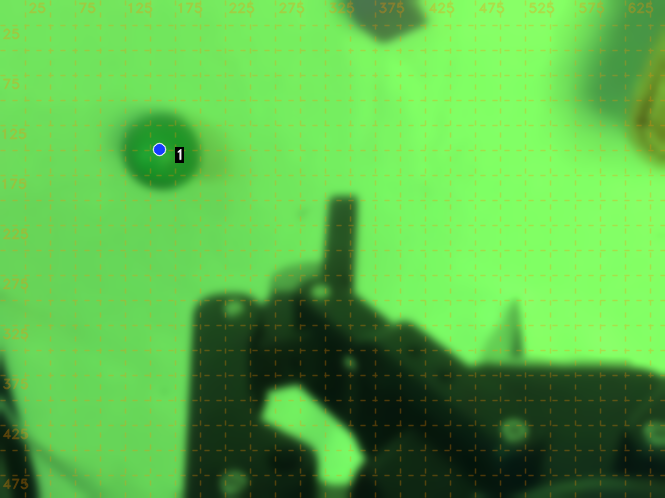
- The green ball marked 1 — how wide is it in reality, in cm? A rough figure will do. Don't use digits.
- Four centimetres
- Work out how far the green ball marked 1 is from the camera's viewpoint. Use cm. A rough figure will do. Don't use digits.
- Fifty-four centimetres
